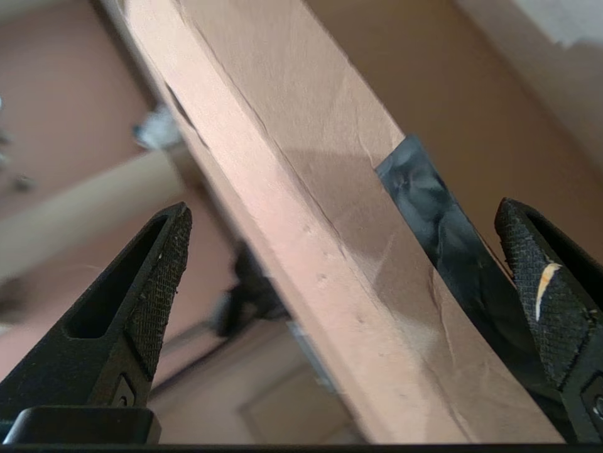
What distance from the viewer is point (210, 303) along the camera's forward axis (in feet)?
4.771

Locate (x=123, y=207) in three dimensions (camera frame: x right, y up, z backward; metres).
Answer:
(-0.544, 0.059, -1.234)

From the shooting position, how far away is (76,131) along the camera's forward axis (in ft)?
5.038

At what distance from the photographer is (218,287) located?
147.7cm

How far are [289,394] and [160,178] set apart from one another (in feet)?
2.592

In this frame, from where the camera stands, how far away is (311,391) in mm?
1274

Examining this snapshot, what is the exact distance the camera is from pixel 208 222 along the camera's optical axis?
60.84 inches

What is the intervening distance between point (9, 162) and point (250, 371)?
1148 millimetres

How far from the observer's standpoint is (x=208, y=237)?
1529mm

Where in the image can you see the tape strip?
[440,214]

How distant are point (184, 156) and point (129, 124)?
0.426 meters

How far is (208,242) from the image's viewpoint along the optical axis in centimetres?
152.3

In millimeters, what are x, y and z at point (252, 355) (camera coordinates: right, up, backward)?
(-157, -416, -1296)

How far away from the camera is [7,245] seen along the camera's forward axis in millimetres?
1128

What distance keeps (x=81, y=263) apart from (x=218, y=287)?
1.623 feet
